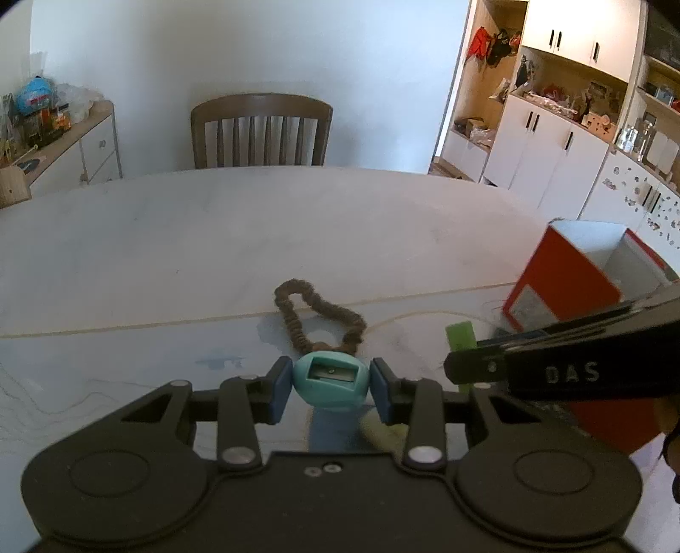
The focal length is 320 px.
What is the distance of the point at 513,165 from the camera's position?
207.5cm

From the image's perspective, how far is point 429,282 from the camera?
31.7 cm

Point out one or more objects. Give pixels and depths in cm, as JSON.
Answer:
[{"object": "teal pencil sharpener", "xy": [330, 380], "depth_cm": 13.4}, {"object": "scrunchie", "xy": [319, 317], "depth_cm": 26.2}]

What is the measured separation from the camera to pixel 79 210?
33.4 cm

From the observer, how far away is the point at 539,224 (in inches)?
19.41

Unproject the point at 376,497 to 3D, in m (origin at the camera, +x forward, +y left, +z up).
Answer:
(0.047, -0.007, -0.037)

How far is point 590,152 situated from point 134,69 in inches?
94.95

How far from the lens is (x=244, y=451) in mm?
61

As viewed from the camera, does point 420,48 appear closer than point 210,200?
No

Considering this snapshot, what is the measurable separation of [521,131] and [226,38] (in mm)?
2168

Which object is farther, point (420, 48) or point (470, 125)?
point (470, 125)

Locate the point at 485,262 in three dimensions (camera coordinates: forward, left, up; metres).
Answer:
(0.364, -0.189, 0.035)

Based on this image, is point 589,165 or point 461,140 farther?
point 461,140

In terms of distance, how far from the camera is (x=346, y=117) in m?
1.074

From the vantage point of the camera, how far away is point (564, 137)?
155.1 centimetres

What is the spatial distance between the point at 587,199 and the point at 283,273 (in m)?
2.153

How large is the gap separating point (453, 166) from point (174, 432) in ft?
10.462

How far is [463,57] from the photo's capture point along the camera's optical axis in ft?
7.063
